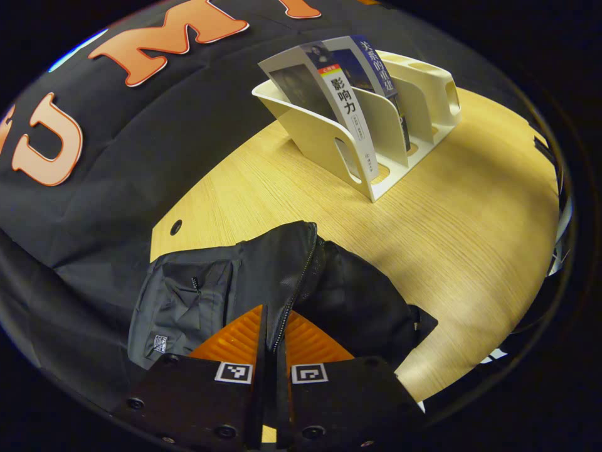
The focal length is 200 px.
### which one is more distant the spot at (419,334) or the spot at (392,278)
The spot at (392,278), I'd say.

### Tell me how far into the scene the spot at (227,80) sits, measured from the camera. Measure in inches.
I'd estimate 15.4 inches.

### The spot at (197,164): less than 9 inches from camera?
No.

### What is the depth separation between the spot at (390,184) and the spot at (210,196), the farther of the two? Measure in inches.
Around 8.4 inches deeper.

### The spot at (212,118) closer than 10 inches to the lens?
No.

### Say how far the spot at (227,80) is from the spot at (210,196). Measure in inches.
About 15.7 inches, straight-line.

